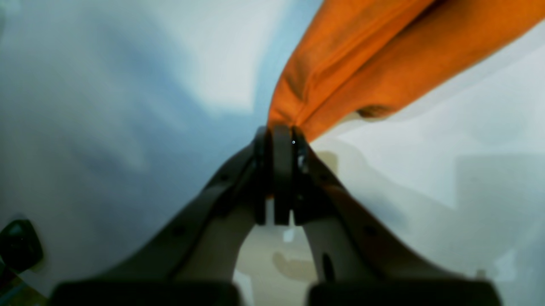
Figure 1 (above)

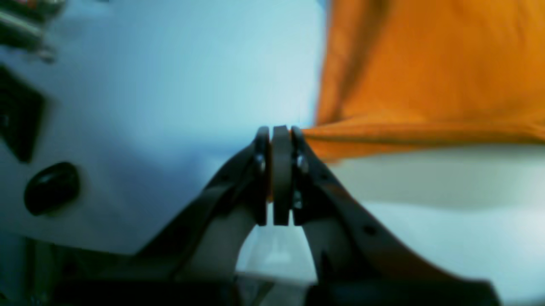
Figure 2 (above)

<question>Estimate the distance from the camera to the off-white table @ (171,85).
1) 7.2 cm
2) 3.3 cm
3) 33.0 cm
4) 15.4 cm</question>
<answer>3)</answer>
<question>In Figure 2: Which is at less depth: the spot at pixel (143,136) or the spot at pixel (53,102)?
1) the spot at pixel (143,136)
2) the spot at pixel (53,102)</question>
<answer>1)</answer>
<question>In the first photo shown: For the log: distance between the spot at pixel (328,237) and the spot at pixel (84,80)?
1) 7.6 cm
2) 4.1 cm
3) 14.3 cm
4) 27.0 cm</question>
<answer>4)</answer>
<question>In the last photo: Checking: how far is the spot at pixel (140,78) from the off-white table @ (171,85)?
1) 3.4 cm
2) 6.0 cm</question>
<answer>2)</answer>
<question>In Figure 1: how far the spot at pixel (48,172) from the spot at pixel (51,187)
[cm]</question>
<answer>1.8 cm</answer>
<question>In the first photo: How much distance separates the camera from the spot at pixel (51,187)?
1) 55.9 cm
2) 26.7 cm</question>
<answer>2)</answer>
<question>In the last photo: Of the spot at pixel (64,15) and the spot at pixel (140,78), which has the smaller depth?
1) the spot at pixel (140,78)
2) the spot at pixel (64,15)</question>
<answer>1)</answer>
